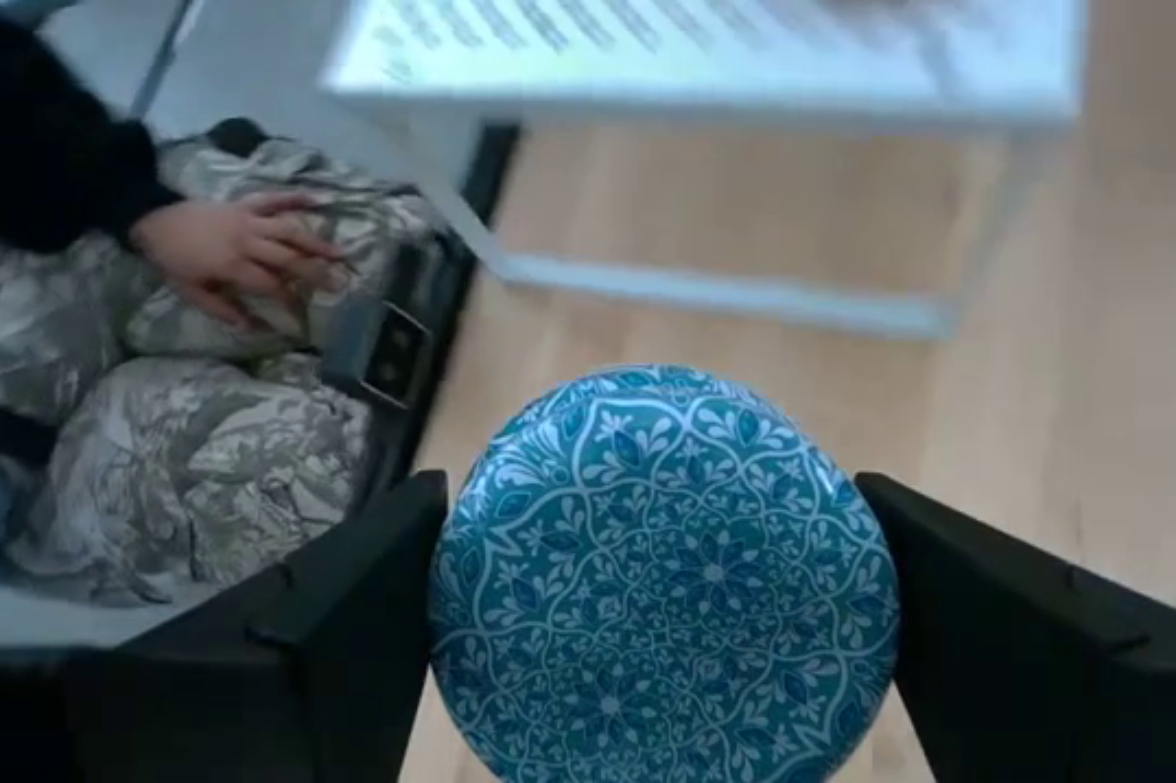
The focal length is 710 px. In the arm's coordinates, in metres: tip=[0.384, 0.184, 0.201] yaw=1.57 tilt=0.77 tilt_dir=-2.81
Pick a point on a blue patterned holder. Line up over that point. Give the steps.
Blue patterned holder: pixel (663, 574)
Going straight down, the gripper lands at: (658, 507)
Error right in the picture: about 0.005 m
Error up in the picture: about -0.013 m
Picture right, in the arm's axes = (cos(yaw), sin(yaw)) = (cos(1.57), sin(1.57)) = (0.001, 1.000)
Picture up, in the arm's axes = (-sin(yaw), cos(yaw)) = (-1.000, 0.001)
Move = error right * picture right + error up * picture up = 0.005 * (0.001, 1.000) + (-0.013) * (-1.000, 0.001) = (0.013, 0.005) m
Goal = tip + move = (0.384, 0.184) + (0.013, 0.005) = (0.397, 0.189) m
Distance to move = sqrt(0.013^2 + 0.005^2) = 0.014 m
Lined up before the move (within 0.02 m)? 0.014 < 0.02, so yes
